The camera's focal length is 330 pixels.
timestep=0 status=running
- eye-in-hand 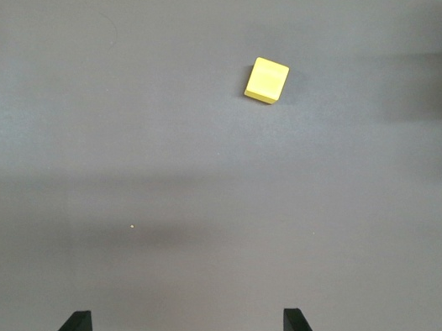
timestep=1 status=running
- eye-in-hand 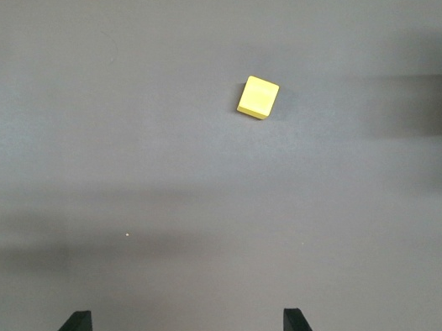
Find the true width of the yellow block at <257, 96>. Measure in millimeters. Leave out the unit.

53

